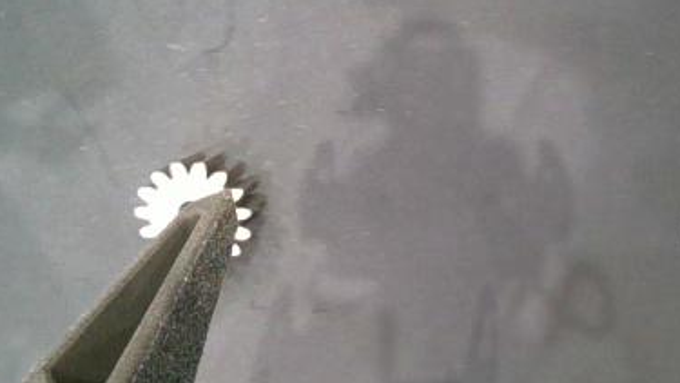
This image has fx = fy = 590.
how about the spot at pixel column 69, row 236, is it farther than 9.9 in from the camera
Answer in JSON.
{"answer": true}
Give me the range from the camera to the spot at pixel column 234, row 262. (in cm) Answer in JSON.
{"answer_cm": 30.7}
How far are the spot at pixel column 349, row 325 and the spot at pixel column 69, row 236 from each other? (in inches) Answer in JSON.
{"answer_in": 5.9}
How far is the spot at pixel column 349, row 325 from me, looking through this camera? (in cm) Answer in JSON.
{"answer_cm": 30.7}
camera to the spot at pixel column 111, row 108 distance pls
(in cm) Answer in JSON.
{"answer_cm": 29.7}
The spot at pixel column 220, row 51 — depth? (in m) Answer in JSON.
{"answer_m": 0.284}
